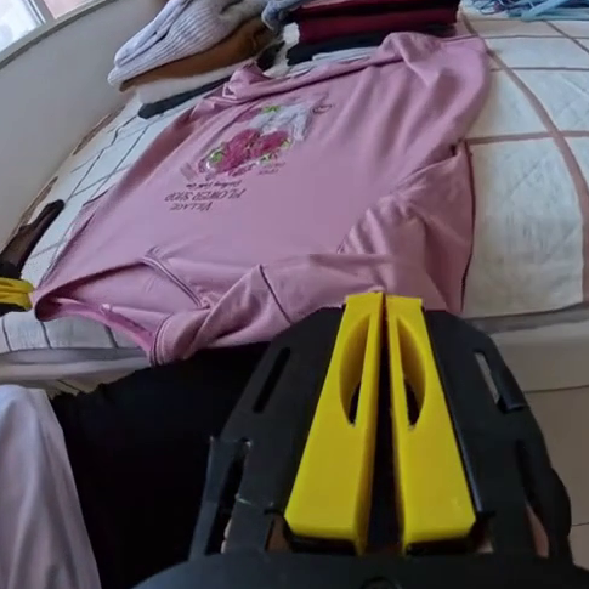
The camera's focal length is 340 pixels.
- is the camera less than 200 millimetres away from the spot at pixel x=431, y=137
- nope
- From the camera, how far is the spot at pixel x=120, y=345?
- 464 millimetres
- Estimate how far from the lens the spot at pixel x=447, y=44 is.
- 466 millimetres
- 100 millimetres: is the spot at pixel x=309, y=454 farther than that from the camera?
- nope
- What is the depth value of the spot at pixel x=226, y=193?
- 386 millimetres
